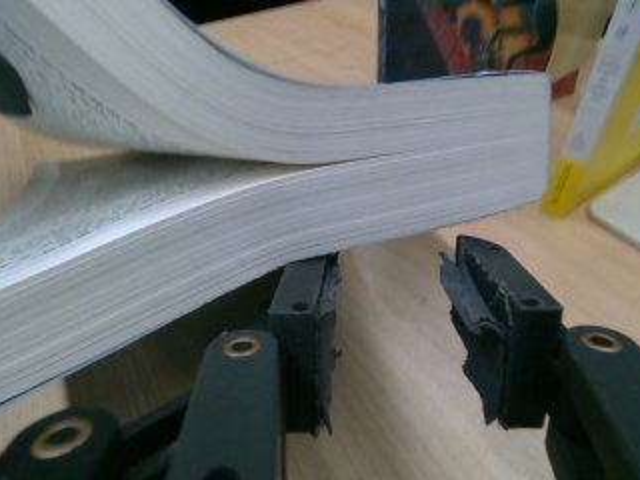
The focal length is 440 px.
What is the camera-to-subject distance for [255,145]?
113 millimetres

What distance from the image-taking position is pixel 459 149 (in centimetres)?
12.3

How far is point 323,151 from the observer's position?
4.53 inches

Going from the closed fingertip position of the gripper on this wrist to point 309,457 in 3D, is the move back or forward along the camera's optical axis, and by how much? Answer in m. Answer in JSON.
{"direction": "forward", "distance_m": 0.048}

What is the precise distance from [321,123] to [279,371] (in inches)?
2.70

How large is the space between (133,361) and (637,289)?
235 millimetres

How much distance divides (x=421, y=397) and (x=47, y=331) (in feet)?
0.423

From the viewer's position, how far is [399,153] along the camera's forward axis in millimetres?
119

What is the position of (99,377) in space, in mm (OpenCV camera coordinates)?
(-93, 58, 192)

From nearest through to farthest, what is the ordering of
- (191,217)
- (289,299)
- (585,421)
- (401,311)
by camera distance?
(585,421) → (289,299) → (191,217) → (401,311)

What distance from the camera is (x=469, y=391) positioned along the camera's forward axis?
17.0 centimetres

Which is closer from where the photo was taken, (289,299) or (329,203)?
(289,299)

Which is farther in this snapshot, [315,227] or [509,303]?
[315,227]

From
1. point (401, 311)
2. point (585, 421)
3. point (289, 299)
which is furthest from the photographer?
point (401, 311)

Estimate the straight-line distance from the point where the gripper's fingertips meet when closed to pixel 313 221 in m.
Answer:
0.024

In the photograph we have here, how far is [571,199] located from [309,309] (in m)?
0.206

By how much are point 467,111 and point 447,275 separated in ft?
0.159

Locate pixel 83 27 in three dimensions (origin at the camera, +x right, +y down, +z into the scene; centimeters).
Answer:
(-5.0, -4.6, 9.7)

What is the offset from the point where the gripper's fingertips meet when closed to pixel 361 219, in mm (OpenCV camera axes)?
(-7, -12, 9)

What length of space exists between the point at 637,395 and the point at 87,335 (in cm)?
11.0

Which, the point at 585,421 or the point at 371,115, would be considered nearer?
the point at 585,421

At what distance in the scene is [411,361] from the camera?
0.182 meters

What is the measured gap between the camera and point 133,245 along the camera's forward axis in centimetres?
10.5

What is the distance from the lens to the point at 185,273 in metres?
0.111

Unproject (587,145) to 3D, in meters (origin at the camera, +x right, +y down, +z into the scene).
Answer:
(0.130, -0.046, 0.201)

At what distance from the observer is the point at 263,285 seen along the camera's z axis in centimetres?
22.0

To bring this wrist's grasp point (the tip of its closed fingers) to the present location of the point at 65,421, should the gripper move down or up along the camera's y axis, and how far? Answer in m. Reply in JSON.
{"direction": "down", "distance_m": 0.017}
